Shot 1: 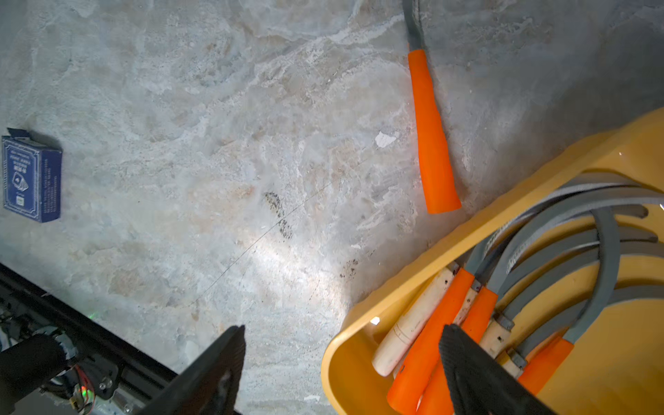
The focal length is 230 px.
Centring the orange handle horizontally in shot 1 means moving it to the left.
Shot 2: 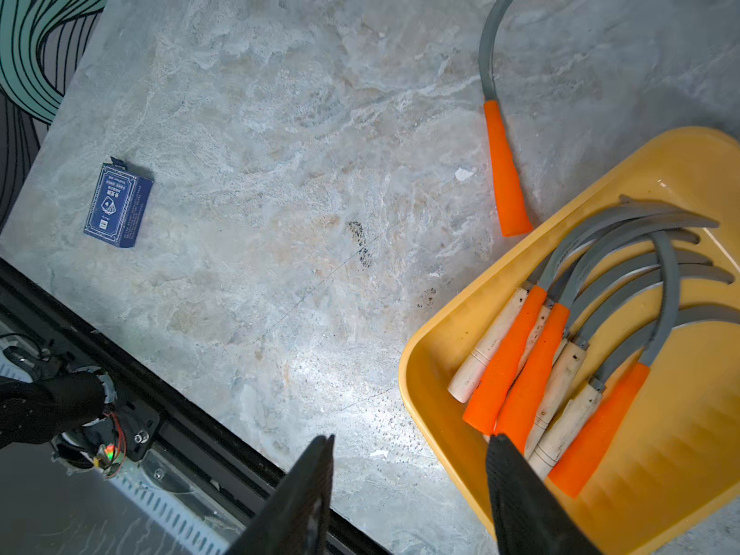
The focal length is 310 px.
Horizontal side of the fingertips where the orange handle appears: right
